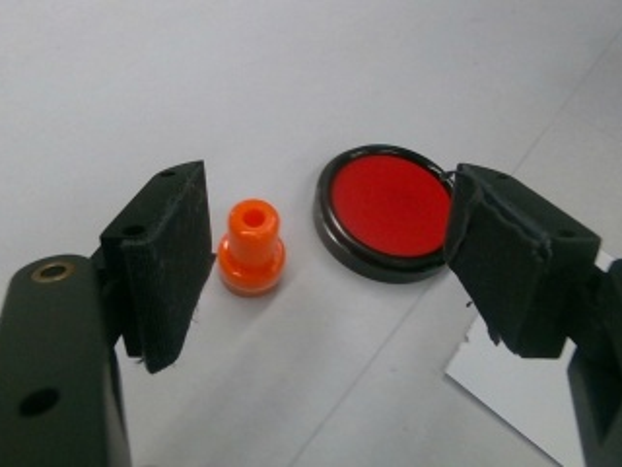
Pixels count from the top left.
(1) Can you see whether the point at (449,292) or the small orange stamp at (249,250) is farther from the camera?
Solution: The point at (449,292) is farther.
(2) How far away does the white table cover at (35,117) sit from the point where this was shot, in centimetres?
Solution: Maybe 19.5 centimetres.
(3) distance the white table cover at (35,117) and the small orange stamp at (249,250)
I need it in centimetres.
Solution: I'd say 13.5 centimetres.
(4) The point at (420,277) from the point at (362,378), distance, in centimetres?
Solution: Roughly 4.9 centimetres.
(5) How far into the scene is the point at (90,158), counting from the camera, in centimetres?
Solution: Its depth is about 18.7 centimetres.
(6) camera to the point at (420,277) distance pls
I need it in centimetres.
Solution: 17.4 centimetres from the camera.
